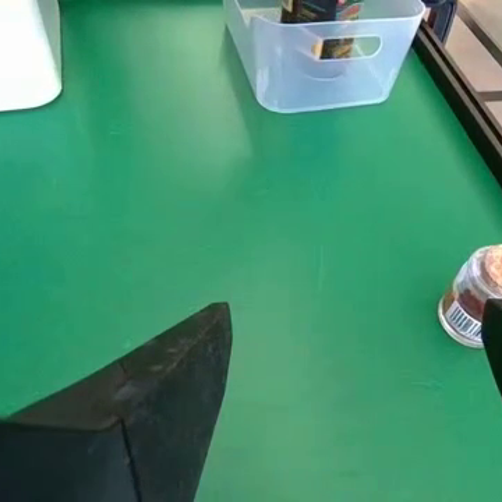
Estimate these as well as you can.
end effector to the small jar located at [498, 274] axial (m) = 0.118
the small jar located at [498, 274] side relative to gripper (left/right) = right
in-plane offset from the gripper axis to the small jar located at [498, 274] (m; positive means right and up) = 0.086, -0.037
